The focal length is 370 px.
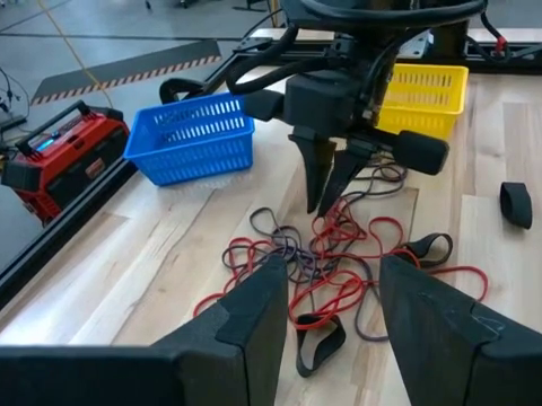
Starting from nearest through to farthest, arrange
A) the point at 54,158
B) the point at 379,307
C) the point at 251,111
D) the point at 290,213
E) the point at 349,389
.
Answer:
the point at 349,389, the point at 379,307, the point at 251,111, the point at 290,213, the point at 54,158

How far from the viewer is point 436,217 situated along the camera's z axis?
0.352 m

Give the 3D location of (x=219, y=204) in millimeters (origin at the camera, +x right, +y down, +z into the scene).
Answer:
(-58, 2, 426)

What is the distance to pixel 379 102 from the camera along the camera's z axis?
30.2 cm

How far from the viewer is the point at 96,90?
112.04 inches

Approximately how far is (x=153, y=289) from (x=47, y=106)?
2964 millimetres

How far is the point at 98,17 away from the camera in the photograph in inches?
167.92

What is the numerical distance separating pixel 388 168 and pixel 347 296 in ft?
0.579

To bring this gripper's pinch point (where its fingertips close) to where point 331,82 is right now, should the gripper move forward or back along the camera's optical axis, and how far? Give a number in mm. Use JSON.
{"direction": "forward", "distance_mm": 158}

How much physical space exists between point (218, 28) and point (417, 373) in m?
3.732

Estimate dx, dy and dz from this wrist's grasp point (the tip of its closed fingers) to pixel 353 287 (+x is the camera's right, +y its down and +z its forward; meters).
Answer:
(0.053, 0.053, 0.206)

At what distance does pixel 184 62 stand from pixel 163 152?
2.807 meters

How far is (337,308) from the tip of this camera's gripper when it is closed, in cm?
20.8

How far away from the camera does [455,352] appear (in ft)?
0.199

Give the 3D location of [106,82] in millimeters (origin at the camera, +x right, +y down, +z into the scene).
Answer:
(-1256, -925, 2920)

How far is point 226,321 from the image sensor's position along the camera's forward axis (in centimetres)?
6.6

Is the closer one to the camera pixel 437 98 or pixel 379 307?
pixel 379 307

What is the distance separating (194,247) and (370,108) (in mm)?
221

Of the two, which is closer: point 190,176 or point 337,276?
point 337,276

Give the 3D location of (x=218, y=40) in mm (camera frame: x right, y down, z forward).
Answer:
(-444, -1401, 3189)

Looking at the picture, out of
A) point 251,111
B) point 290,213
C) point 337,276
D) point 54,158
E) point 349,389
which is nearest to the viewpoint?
point 349,389

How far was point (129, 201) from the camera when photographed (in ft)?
1.505

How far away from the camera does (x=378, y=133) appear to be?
29.5cm

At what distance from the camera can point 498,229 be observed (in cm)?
32.7

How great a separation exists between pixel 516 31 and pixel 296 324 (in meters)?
0.628

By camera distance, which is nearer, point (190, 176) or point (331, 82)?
point (331, 82)

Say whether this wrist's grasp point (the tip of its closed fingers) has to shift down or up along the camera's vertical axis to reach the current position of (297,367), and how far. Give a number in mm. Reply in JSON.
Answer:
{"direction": "down", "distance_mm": 102}
